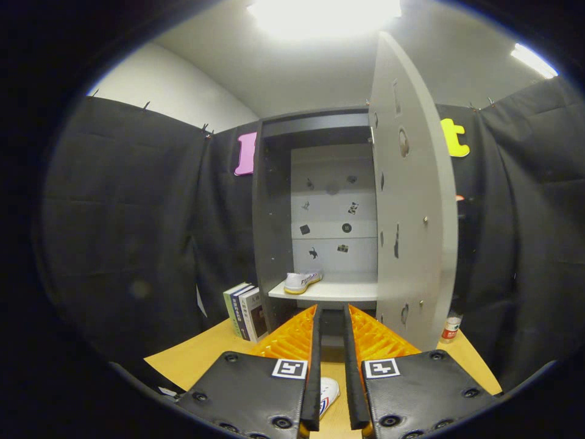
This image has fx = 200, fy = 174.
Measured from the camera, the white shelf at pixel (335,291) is 21.7 in away.
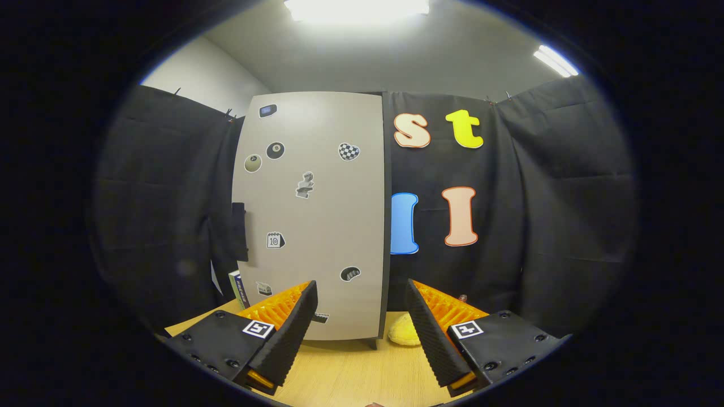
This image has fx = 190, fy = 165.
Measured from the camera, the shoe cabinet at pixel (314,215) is 13.3 in away.
